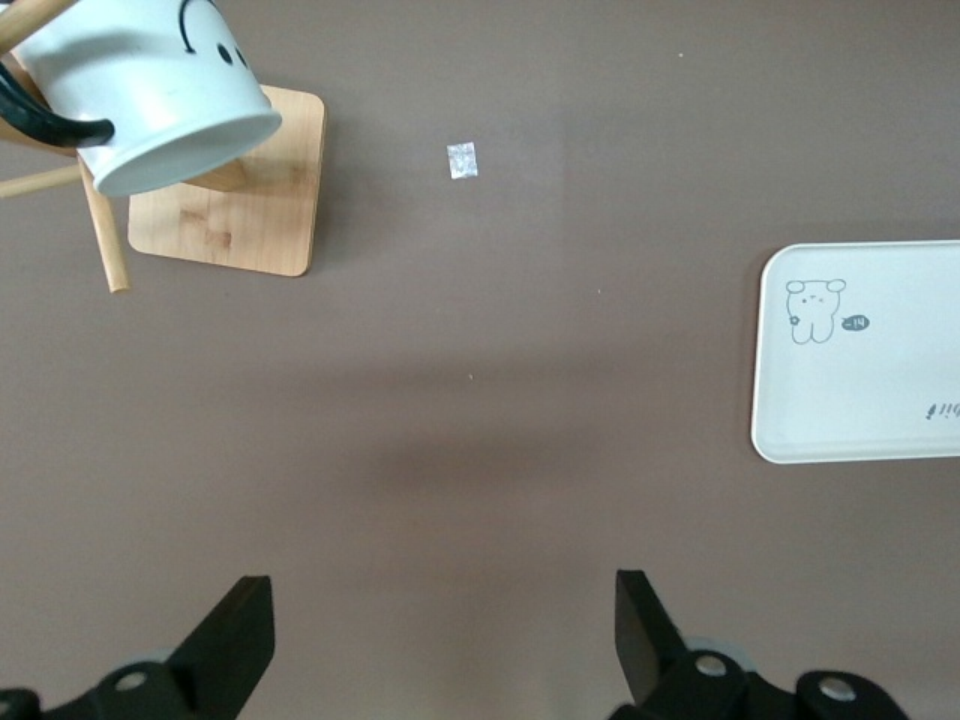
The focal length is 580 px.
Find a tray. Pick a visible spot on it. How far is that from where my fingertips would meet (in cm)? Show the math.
Where the fingertips would meet: pixel (448, 586), depth ≈ 16.4 cm
Tray: pixel (858, 333), depth ≈ 57.2 cm
Ahead = object depth − fingertip depth = 57.2 − 16.4 = 40.8 cm
Right of the fingertips ≈ 38.2 cm
Down from the fingertips ≈ -9.5 cm
Distance = √(ahead² + right² + down²) = √(40.8² + 38.2² + (-9.5)²) = 56.7 cm
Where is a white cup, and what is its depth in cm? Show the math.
Position in the image: (155, 90)
Opposite edges: (49, 141), (231, 37)
Span in pixels = √((231 − 49)² + (141 − 37)²) = 210 px
True span ≈ 9.5 cm
Depth = focal length × true span ÷ span in pixels = 580 × 9.5 ÷ 210 = 26.2 cm
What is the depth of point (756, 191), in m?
0.54
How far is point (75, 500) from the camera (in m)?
0.57
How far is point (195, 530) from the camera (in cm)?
58.6
